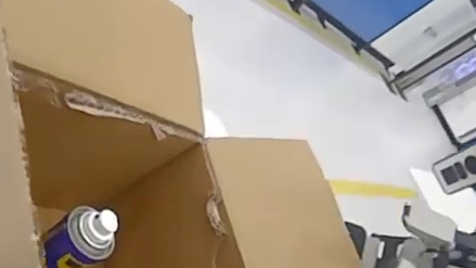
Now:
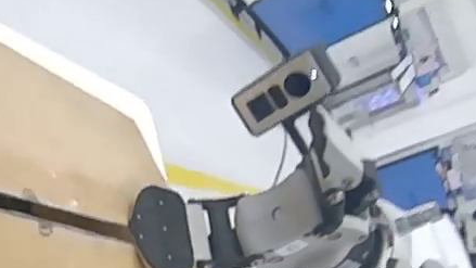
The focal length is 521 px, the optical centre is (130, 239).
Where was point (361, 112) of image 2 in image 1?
[447, 83]
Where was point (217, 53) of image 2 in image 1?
[284, 50]
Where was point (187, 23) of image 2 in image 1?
[248, 27]
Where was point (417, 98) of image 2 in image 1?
out of view
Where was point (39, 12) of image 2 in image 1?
hidden
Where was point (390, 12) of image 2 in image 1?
out of view
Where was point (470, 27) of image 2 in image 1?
out of view
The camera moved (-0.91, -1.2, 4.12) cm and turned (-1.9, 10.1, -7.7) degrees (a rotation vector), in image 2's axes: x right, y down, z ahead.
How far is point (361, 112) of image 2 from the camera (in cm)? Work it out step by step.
Match in image 1: (447, 83)
Lens distortion: too large to triangulate
Depth ~ 684.1 cm
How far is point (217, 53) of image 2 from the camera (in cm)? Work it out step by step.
Match in image 1: (284, 50)
Lens distortion: small
Corrected for the turn = (284, 50) rotated by (1.9, -10.1, 7.7) degrees = (214, 54)
Parallax in x = 214 - 217 = -3 px, too small to triangulate
Depth ~ 337.3 cm
